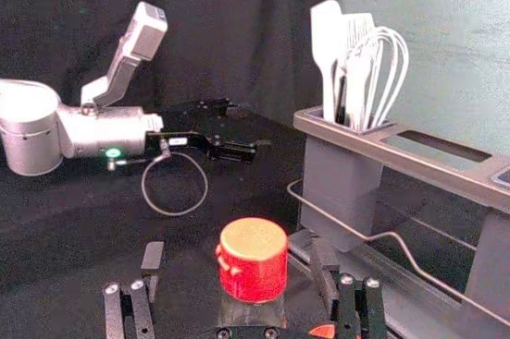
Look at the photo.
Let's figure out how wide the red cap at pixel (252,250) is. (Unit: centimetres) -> About 2.9 cm, judging by the image.
